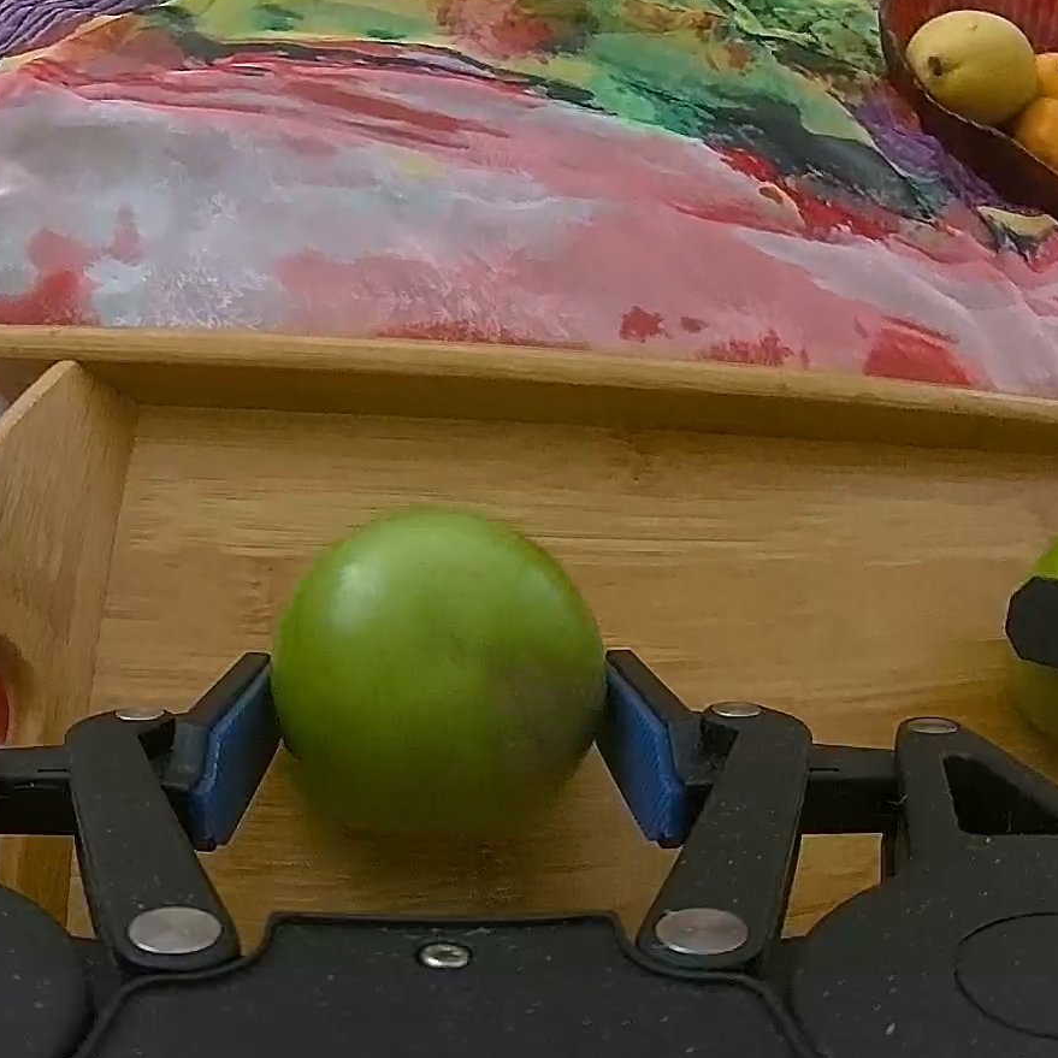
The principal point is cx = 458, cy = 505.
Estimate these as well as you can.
so where's the green apple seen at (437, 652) relative to the camera? x, y, z please, in inches, axes x right, y down, z forward. Answer: (0.0, 1.1, 4.8)
